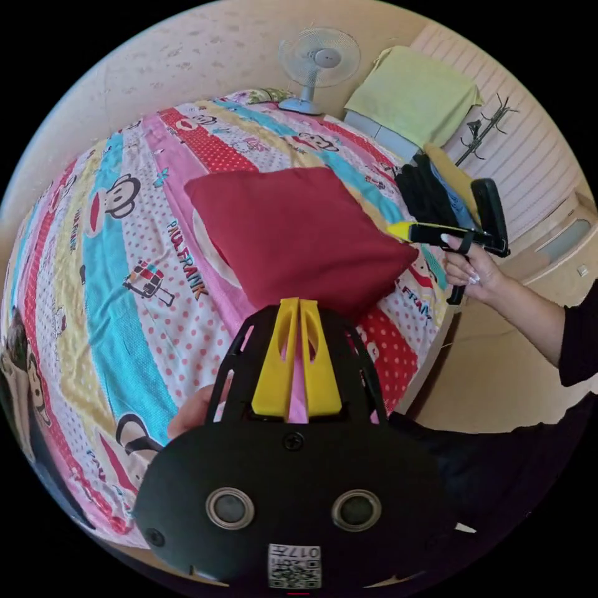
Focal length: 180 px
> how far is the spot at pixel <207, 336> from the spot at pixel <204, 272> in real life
From the spot at pixel <204, 272> to the spot at pixel <207, 336> it is 10 centimetres.
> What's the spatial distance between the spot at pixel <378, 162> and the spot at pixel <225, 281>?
The distance of the spot at pixel <378, 162> from the spot at pixel <225, 281> is about 77 centimetres.
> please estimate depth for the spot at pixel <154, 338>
The distance from the camera to the spot at pixel <154, 338> comes out to 20 centimetres.
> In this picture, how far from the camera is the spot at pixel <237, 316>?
The distance from the camera to the spot at pixel <237, 316> is 24 centimetres.
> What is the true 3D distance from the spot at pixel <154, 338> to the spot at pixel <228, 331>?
The straight-line distance between the spot at pixel <154, 338> and the spot at pixel <228, 331> is 11 centimetres.
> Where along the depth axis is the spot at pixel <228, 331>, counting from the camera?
From the viewpoint of this photo, the spot at pixel <228, 331> is 24 centimetres away.
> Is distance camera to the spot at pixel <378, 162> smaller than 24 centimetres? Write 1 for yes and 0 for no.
0
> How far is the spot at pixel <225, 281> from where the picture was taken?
From the look of it, the spot at pixel <225, 281> is 26 centimetres from the camera.
